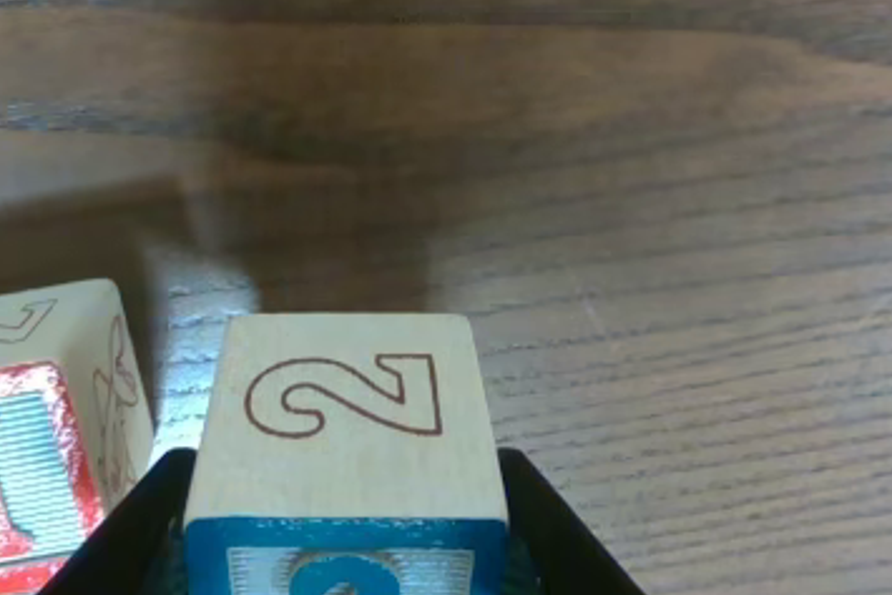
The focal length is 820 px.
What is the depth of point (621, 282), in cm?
12.7
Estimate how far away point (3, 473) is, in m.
0.10
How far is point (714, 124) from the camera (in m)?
0.12
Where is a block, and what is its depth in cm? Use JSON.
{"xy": [348, 505], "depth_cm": 7.3}
